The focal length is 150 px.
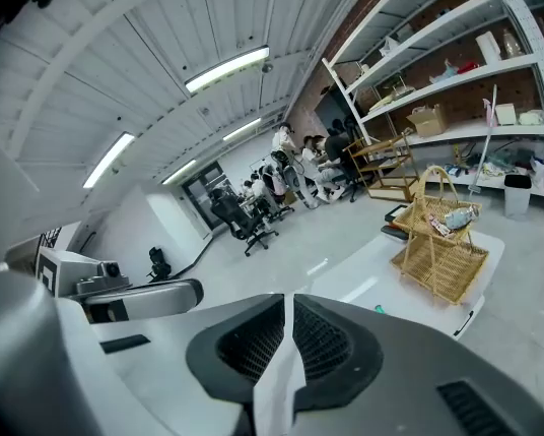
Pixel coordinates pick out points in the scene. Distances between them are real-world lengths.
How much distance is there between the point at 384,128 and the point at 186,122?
12.263 feet

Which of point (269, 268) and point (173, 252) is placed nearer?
point (269, 268)

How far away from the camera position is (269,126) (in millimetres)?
5017

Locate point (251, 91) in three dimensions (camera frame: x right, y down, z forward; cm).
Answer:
(-54.6, -290.1, 298.2)

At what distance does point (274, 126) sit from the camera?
16.637 feet

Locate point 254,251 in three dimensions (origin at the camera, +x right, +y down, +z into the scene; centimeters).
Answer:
(-30.6, 56.7, 258.0)

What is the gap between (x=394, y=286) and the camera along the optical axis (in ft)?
1.274

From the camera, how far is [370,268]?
512mm

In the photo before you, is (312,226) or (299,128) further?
(299,128)

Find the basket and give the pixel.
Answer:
(439, 255)

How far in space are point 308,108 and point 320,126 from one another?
627 millimetres

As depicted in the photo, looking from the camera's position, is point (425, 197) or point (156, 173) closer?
point (425, 197)

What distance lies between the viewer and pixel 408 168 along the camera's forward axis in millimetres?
1503

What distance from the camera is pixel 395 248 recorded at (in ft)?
1.661

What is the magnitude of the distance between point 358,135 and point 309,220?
1661 millimetres

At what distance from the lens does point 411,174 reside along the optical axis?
52.93 inches

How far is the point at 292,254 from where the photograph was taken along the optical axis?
1.812 metres

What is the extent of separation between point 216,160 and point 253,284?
15.239 ft
